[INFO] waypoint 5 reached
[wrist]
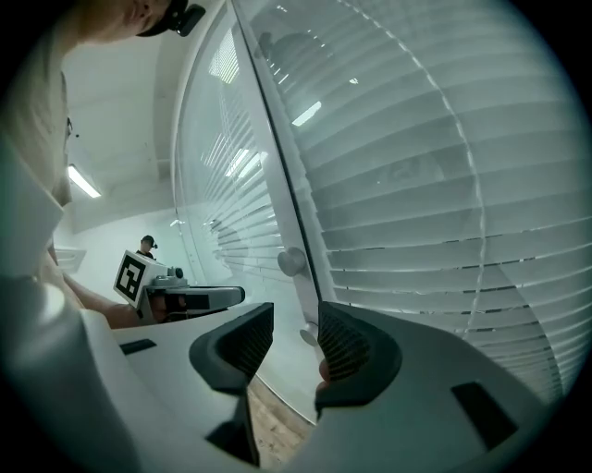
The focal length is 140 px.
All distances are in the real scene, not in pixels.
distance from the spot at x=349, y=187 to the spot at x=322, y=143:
5 centimeters.
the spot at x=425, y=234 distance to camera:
9 centimeters.
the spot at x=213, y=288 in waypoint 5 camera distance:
18 centimeters.
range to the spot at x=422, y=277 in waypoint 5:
9 centimeters.
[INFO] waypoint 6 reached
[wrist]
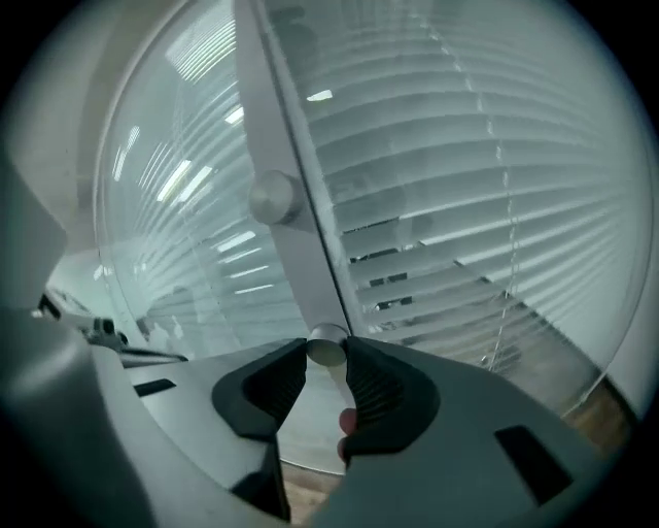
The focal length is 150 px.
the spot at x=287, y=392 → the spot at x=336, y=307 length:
6 centimeters.
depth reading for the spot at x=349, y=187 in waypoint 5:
12 centimeters.
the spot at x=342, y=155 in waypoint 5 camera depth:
12 centimeters.
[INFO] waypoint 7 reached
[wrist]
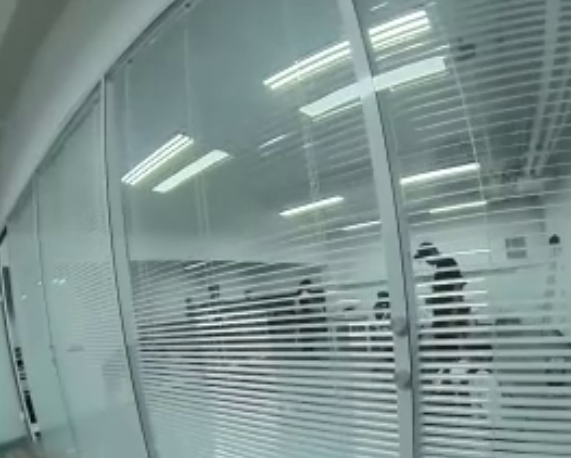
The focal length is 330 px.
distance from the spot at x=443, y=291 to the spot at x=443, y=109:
35 centimeters.
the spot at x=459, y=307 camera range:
56 centimeters.
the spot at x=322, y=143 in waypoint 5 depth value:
13 centimeters.
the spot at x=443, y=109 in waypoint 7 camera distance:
62 centimeters.
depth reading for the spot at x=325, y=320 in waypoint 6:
11 centimeters.
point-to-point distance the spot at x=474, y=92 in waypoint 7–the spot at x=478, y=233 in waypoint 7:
27 centimeters.
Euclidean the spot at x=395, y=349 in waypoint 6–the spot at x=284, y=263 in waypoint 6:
9 centimeters.
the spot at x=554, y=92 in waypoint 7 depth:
50 centimeters.
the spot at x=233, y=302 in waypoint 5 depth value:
19 centimeters.
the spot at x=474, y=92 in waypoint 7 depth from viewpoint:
59 centimeters.
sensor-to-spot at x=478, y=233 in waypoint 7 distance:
56 centimeters.
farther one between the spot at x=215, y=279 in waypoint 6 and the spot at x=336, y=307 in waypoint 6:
The spot at x=215, y=279 in waypoint 6.
